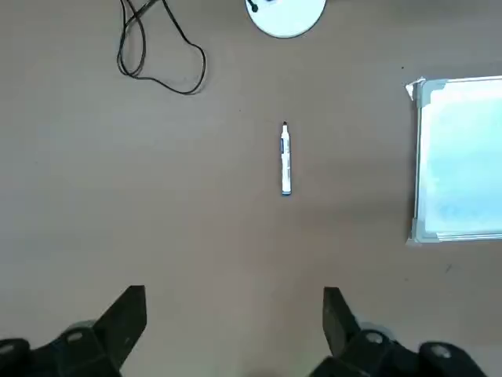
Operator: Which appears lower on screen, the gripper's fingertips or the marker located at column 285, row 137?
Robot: The gripper's fingertips
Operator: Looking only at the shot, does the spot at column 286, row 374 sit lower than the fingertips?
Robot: Yes
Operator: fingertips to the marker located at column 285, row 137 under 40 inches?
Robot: Yes
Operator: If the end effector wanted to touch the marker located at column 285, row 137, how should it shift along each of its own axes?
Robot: Right: 2.4 inches / up: 4.0 inches / forward: 16.5 inches
